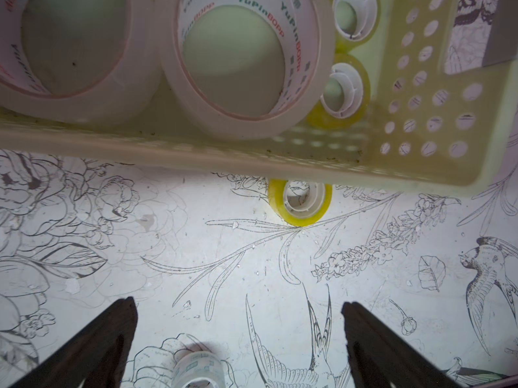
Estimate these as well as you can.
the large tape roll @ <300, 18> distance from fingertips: 6.0 inches.
